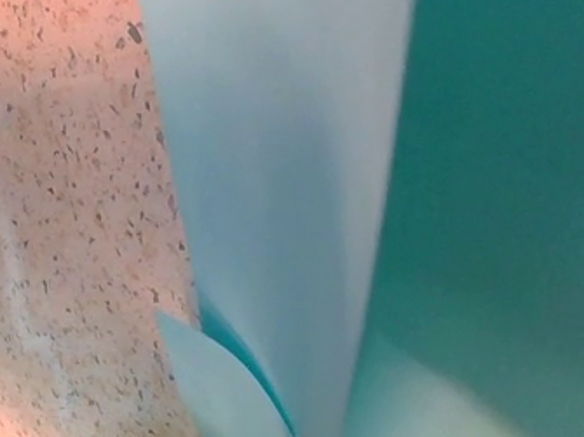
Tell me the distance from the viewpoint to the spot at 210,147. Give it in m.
~0.132 metres
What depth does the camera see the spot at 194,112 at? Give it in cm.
~13.3 centimetres
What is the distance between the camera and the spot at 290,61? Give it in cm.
~11.1 centimetres
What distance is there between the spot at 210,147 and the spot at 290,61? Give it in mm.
~29 millimetres
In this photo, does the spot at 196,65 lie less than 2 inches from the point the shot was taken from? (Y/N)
N
